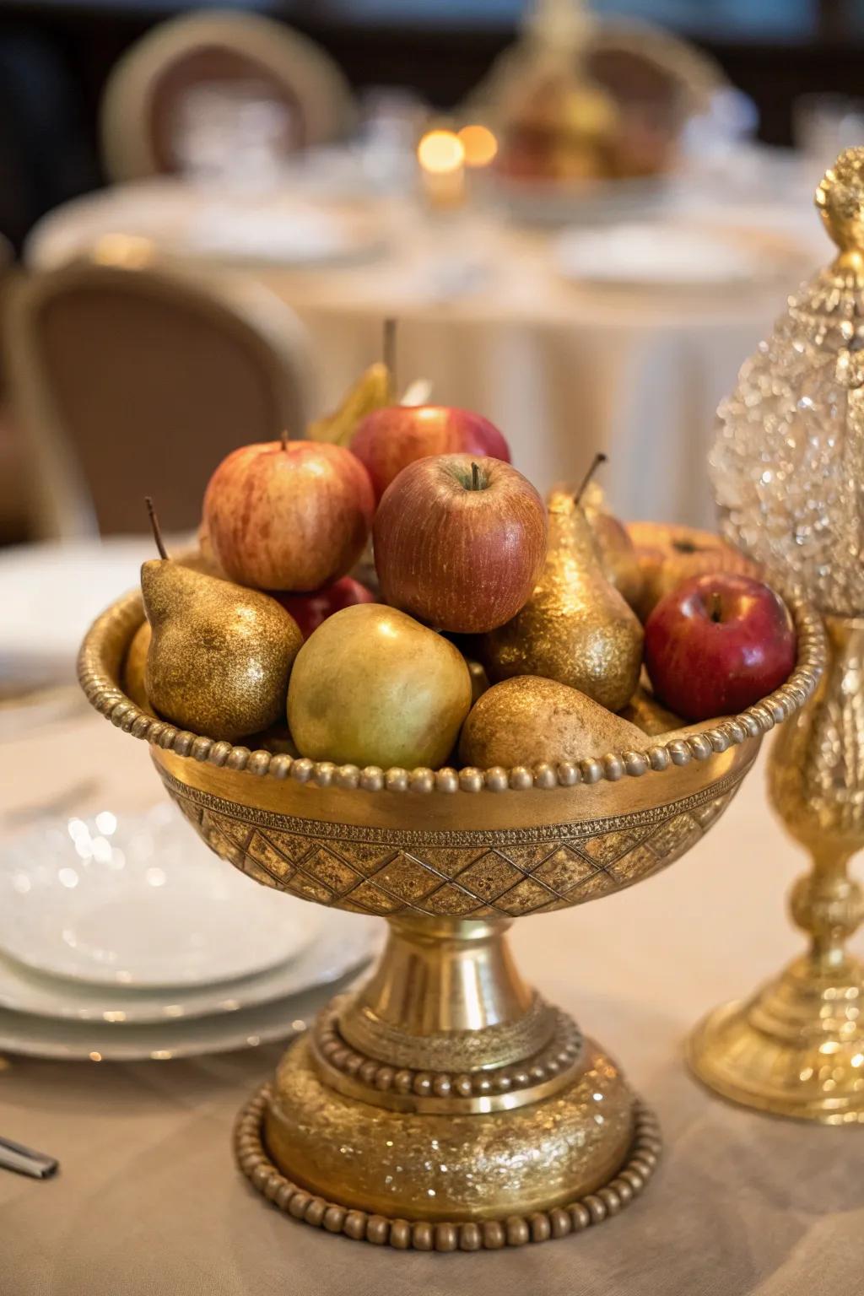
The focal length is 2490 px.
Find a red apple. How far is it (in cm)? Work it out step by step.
Location: (460, 542)
Edge pixels: (454, 631), (465, 455)
Span in pixels = sqrt((465 - 454)^2 + (631 - 455)^2) = 176 px
True span: about 7.4 cm
Distance = focal length * true span / span in pixels = 2490 * 7.4 / 176 = 104.7 cm
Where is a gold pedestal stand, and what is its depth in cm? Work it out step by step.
Location: (447, 984)
Edge pixels: (437, 771), (462, 1248)
Span in pixels = sqrt((462 - 437)^2 + (1248 - 771)^2) = 478 px
True span: about 20.4 cm
Distance = focal length * true span / span in pixels = 2490 * 20.4 / 478 = 106.3 cm
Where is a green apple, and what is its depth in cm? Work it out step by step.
Location: (377, 691)
Edge pixels: (290, 683), (471, 699)
Span in pixels = sqrt((471 - 290)^2 + (699 - 683)^2) = 182 px
True span: about 7.3 cm
Distance = focal length * true span / span in pixels = 2490 * 7.3 / 182 = 99.9 cm
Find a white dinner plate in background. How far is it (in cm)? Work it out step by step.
Location: (674, 256)
Edge pixels: (552, 256), (803, 258)
Span in pixels = sqrt((803 - 552)^2 + (258 - 256)^2) = 251 px
True span: about 28.7 cm
Distance = focal length * true span / span in pixels = 2490 * 28.7 / 251 = 284.7 cm
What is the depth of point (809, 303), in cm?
115.7
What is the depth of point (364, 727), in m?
1.004
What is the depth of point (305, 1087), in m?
1.111
